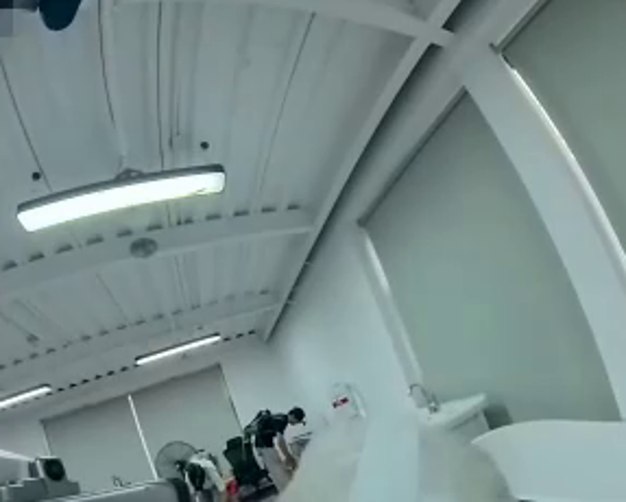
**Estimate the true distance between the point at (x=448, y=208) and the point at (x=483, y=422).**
1.41 m

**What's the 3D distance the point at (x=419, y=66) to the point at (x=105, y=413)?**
5.82 m

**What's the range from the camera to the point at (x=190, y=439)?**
4.57 m

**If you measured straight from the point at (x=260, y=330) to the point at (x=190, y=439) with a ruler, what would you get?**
2.07 m

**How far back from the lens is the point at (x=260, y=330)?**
5.44 m

